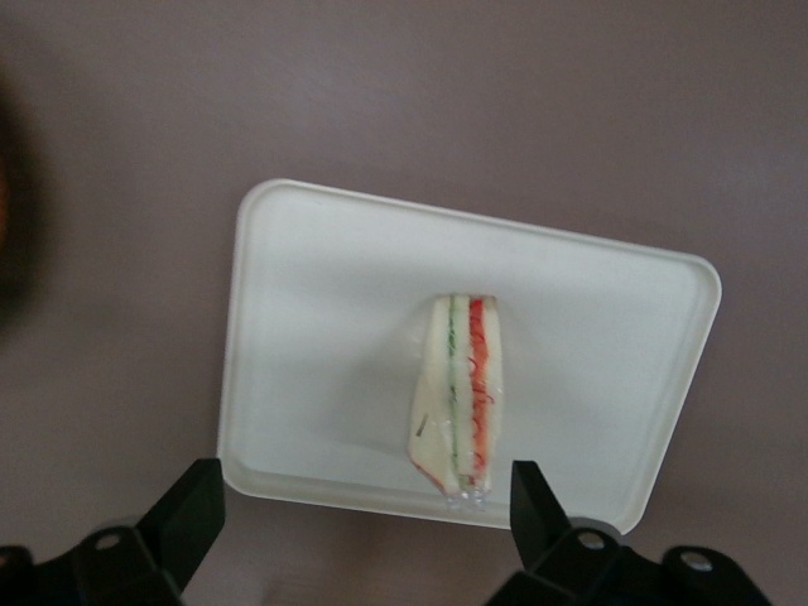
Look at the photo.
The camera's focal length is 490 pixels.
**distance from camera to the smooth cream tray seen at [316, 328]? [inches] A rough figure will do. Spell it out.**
Fifteen inches

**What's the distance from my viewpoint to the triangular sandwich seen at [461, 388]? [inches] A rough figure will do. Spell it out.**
Fourteen inches

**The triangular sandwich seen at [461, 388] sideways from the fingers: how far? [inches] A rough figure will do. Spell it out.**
Right: two inches

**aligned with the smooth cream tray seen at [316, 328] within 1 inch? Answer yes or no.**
No

